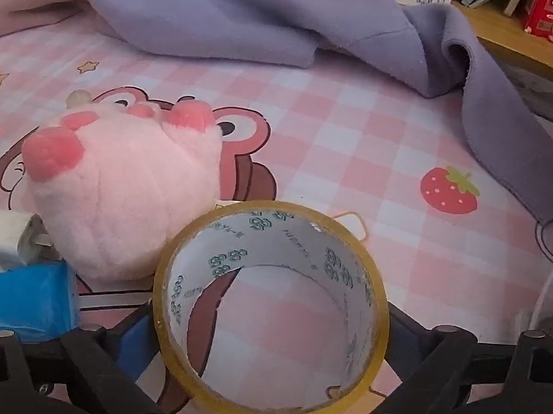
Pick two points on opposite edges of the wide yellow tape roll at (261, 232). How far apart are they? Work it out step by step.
Real size ≈ 7.2 cm
Edges: (154, 310), (388, 307)
Size in pixels = sqrt((388 - 154)^2 + (310 - 307)^2) = 234 px
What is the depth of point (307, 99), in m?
0.28
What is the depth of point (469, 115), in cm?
23.8
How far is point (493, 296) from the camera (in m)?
0.18
